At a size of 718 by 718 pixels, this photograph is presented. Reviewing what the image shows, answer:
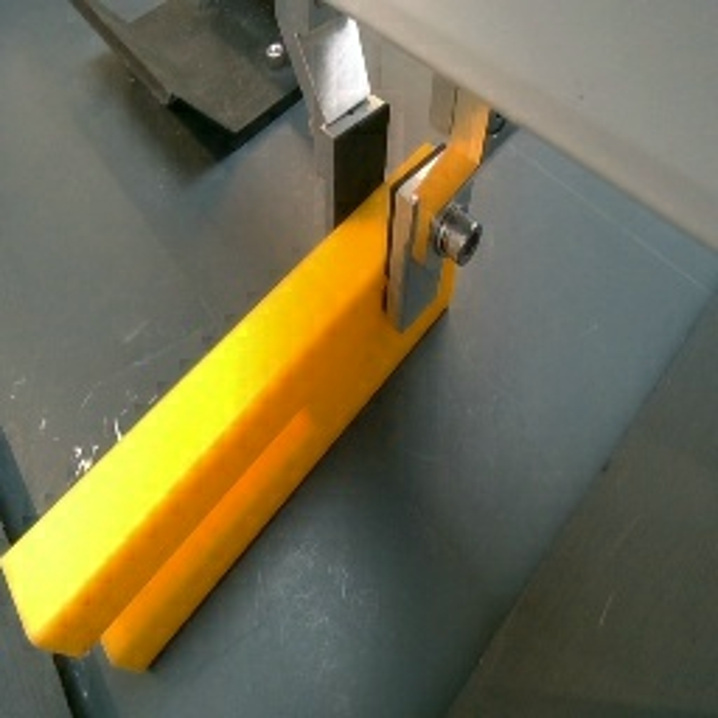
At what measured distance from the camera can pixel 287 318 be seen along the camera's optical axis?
12.3cm

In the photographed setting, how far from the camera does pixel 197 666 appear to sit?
5.39 inches

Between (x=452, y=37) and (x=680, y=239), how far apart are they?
0.19m

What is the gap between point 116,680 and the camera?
0.447ft

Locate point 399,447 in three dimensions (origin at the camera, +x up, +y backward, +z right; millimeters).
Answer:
(-24, -164, 18)

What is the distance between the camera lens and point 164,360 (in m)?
0.18

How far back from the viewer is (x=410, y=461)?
16.1 centimetres

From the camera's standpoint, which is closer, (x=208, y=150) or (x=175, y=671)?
(x=175, y=671)

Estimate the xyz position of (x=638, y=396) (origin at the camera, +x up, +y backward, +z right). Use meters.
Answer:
(-0.010, -0.167, 0.111)

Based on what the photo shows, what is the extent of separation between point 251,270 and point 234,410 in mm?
99

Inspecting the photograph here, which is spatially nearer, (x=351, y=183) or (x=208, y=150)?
(x=351, y=183)

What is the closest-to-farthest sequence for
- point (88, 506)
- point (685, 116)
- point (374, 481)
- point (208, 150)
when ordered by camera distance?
point (685, 116)
point (88, 506)
point (374, 481)
point (208, 150)

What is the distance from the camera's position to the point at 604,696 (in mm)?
101

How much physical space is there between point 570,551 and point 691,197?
0.341ft

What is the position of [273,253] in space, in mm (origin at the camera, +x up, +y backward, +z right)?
(38, -205, -36)

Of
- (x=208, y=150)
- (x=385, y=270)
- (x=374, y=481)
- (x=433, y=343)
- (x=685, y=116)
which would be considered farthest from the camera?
(x=208, y=150)

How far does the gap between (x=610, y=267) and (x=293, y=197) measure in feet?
0.49

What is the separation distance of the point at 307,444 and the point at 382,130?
0.264 ft

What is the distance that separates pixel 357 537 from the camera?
15.1cm

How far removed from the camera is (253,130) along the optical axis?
9.36 inches

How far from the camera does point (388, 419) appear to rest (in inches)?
6.63

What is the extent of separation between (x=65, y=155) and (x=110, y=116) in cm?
3.1
